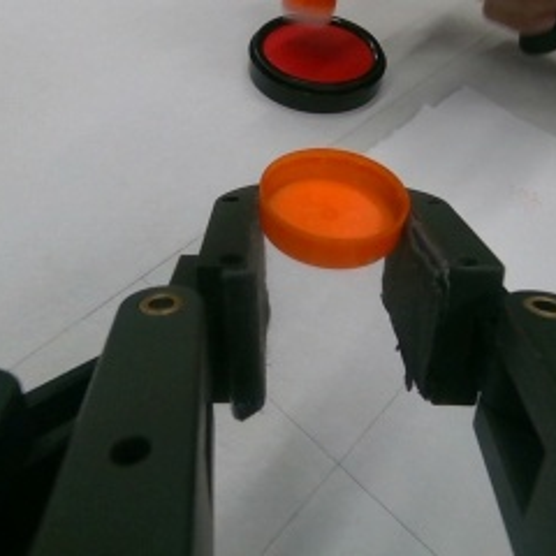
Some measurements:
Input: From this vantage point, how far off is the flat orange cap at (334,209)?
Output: 11 centimeters, roughly.
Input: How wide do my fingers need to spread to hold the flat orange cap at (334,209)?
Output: About 3 centimeters.
